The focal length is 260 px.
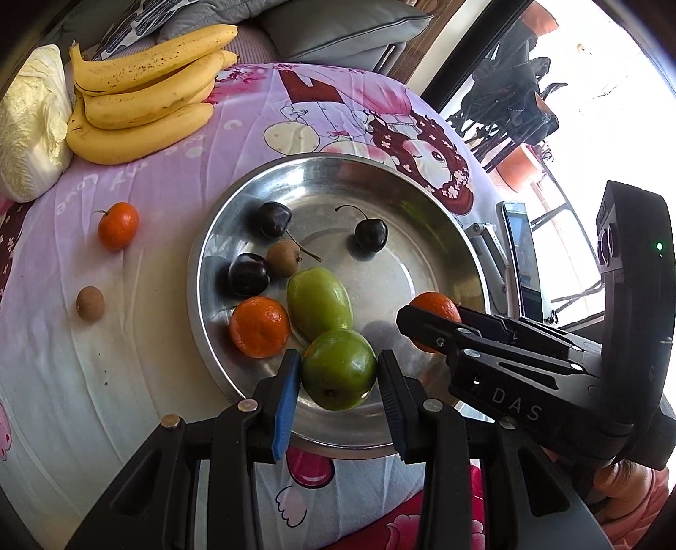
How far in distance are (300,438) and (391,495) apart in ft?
0.319

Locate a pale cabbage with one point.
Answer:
(31, 126)

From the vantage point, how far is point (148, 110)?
0.469ft

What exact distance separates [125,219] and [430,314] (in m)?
0.213

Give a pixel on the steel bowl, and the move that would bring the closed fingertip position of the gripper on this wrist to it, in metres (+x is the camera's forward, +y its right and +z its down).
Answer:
(444, 220), offset (0.092, 0.101, -0.101)

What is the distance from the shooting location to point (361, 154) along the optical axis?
0.249 metres

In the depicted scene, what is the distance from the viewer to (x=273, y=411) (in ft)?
0.252

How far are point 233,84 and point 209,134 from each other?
0.126m

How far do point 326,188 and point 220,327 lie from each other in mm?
145

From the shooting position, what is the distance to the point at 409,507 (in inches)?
5.63

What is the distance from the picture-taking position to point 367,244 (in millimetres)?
205

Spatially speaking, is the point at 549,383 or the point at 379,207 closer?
the point at 549,383

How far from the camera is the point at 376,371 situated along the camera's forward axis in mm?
115

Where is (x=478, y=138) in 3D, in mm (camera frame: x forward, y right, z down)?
(876, 624, -671)

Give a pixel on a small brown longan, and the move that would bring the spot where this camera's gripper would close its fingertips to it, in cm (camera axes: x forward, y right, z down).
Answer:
(283,257), offset (3.8, -3.5, -5.7)

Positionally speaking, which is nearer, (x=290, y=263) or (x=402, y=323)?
(x=402, y=323)

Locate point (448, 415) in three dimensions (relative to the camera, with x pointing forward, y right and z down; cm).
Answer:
(7.0, 3.6, 3.9)

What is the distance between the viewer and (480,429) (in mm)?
67

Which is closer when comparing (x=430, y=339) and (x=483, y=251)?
(x=430, y=339)

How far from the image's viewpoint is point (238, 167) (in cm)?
19.7

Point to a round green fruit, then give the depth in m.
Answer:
[339, 369], 0.105 m
